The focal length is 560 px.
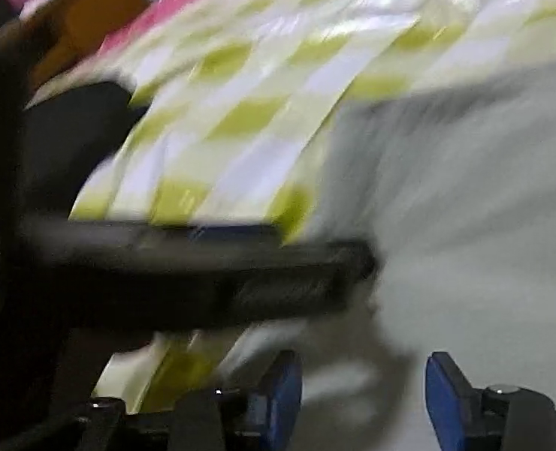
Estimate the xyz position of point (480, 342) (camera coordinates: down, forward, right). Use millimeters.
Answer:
(39, 175, 67)

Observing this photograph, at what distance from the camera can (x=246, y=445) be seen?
95 millimetres

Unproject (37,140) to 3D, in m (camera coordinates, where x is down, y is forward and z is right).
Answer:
(-0.083, 0.520, -0.242)

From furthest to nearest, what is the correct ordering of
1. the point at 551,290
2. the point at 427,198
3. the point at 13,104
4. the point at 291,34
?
1. the point at 291,34
2. the point at 427,198
3. the point at 551,290
4. the point at 13,104

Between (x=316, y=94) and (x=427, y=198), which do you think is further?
(x=316, y=94)

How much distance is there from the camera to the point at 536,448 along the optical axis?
0.07 m

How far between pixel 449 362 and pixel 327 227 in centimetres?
13.4

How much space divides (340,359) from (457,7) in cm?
34.3

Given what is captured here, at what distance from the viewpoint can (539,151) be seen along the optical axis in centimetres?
20.9

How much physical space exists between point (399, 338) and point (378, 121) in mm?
112

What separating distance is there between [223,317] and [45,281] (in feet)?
0.16

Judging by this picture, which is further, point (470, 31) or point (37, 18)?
point (37, 18)

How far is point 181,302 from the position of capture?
142 millimetres

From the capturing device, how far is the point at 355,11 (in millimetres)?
498

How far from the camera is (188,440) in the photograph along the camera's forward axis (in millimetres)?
84

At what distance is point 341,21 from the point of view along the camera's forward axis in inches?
19.53

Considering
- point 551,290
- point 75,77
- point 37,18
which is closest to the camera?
point 551,290

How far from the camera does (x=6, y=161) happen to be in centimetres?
12.5

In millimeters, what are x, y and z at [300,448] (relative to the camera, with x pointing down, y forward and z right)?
(75, 180, 6)

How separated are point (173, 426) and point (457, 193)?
169mm

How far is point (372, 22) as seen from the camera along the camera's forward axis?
0.47 metres

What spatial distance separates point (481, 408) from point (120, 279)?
0.09 metres

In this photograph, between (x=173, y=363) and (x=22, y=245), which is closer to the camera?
(x=22, y=245)
